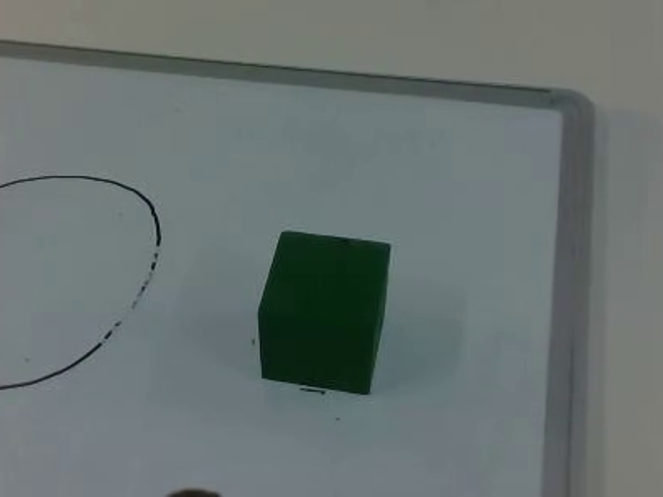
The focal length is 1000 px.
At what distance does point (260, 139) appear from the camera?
1.839 feet

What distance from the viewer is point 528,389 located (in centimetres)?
44.4

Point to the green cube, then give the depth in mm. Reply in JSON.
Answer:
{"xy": [324, 310], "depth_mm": 409}

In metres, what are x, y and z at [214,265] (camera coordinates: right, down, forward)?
(-0.058, 0.009, 0.495)

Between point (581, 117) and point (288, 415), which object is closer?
point (288, 415)

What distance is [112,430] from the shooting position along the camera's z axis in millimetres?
430

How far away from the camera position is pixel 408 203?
52.5 cm

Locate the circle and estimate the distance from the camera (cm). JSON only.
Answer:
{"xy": [33, 278], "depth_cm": 49.0}

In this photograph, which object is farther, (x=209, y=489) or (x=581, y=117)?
(x=581, y=117)

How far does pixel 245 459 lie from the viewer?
0.419 meters

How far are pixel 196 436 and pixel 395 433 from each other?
3.37 inches

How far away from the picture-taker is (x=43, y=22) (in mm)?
645

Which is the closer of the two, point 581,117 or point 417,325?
point 417,325

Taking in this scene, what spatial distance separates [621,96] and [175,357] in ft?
0.983

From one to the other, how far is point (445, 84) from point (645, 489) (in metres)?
0.269

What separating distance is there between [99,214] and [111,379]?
0.108 metres

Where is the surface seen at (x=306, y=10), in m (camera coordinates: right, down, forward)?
(-0.016, -0.152, 0.651)

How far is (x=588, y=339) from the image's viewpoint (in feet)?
1.523

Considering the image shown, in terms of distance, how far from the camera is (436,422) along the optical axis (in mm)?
432
